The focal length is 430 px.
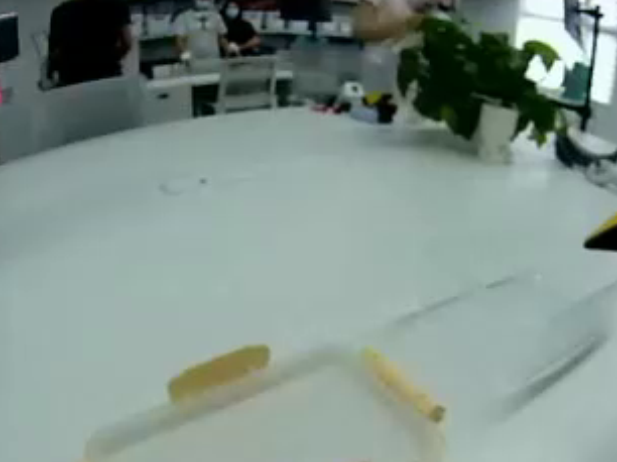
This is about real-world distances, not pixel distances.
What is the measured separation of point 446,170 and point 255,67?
252.9 centimetres

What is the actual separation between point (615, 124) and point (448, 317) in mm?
4885

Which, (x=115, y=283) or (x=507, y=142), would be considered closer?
(x=115, y=283)

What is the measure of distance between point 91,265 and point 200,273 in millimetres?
123

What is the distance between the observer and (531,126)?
0.780m

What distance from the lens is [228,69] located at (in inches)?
112.14

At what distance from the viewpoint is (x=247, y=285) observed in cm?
35.1

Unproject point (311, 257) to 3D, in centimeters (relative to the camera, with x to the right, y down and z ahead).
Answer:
(0.3, 2.4, 39.9)

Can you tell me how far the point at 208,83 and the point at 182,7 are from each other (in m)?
1.804

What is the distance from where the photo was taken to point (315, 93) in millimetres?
2516

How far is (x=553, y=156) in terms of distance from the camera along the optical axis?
0.972 metres

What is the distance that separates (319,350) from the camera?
0.274 meters

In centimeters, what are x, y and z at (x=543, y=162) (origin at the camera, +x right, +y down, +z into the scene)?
(52.9, -18.4, 87.5)

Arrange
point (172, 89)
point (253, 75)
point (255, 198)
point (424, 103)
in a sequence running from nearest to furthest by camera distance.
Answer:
point (255, 198) → point (424, 103) → point (172, 89) → point (253, 75)

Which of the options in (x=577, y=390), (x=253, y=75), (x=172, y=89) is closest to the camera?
(x=577, y=390)

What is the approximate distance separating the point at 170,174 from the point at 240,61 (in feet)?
8.188

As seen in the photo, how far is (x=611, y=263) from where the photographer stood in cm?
42.6

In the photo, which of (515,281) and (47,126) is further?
(47,126)

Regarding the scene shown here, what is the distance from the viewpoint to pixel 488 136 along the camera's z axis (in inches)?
30.41

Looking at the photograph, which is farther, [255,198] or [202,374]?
[255,198]

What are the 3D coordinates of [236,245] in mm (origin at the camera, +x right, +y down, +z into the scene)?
(-70, 13, 420)

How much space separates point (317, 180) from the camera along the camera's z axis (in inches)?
24.16
